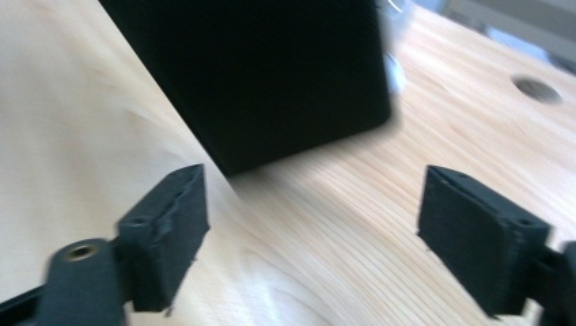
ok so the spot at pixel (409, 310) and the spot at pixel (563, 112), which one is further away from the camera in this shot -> The spot at pixel (563, 112) is deeper.
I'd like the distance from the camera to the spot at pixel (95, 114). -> I'd say 23.1 cm.
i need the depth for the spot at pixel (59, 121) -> The spot at pixel (59, 121) sits about 22.2 cm away.
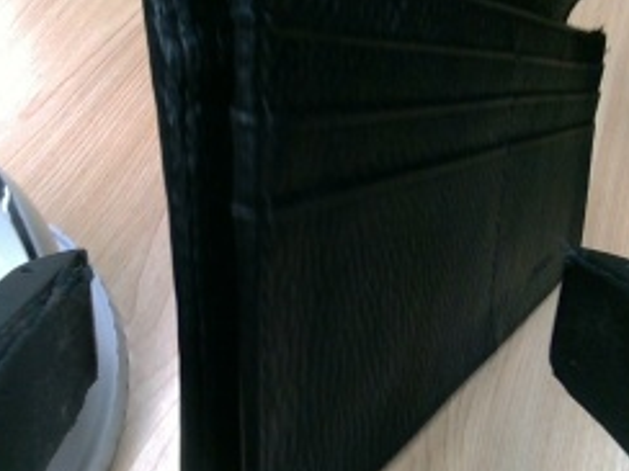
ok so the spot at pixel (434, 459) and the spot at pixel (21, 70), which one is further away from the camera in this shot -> The spot at pixel (21, 70) is deeper.
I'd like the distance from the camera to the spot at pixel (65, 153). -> I'd say 26.3 cm.
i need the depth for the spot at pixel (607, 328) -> The spot at pixel (607, 328) sits about 8.4 cm away.
